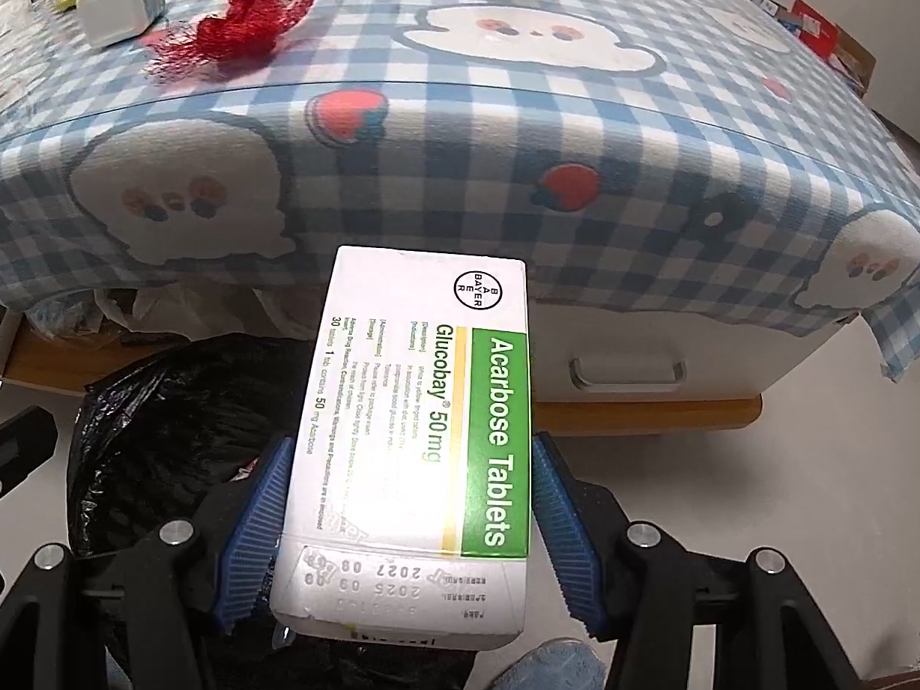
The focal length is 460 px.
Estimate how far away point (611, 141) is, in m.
0.136
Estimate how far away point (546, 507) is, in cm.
9.7
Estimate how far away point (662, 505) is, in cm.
50.5
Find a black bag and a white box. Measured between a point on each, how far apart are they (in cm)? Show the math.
Black bag: pixel (172, 427), depth ≈ 31.2 cm
White box: pixel (405, 528), depth ≈ 10.1 cm
Offset in the image plane ≈ 18.5 cm
Depth offset = 31.2 − 10.1 = 21.1 cm
Distance = √(offset in the image plane² + depth offset²) = √(18.5² + 21.1²) = 28.1 cm
